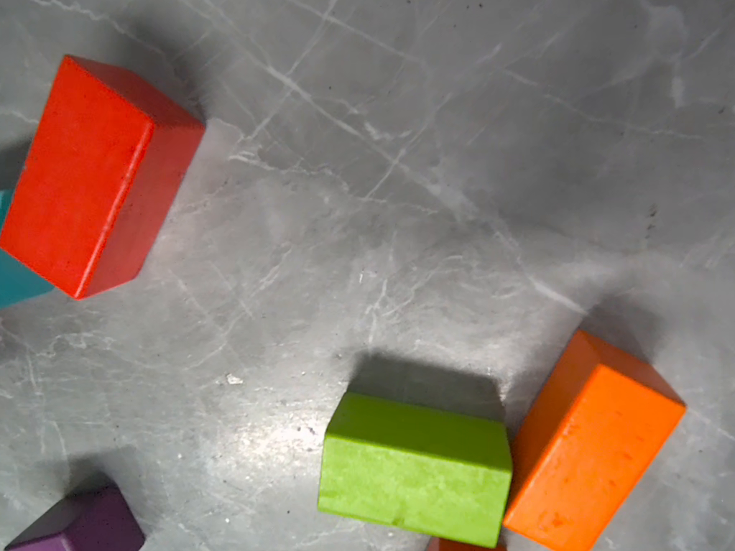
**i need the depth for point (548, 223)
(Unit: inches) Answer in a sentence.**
From the viewpoint of this photo, point (548, 223) is 6.2 inches away.

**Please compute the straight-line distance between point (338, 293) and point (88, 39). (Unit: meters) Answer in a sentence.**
The distance separating point (338, 293) and point (88, 39) is roughly 0.112 meters.

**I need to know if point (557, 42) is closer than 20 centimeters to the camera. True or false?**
true

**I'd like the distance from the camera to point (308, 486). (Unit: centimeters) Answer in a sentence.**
The estimated depth of point (308, 486) from the camera is 19.1 centimeters.

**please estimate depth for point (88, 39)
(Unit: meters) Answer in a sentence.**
Point (88, 39) is at a depth of 0.170 meters.

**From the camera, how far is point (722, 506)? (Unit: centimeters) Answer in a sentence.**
Point (722, 506) is at a depth of 16.6 centimeters.

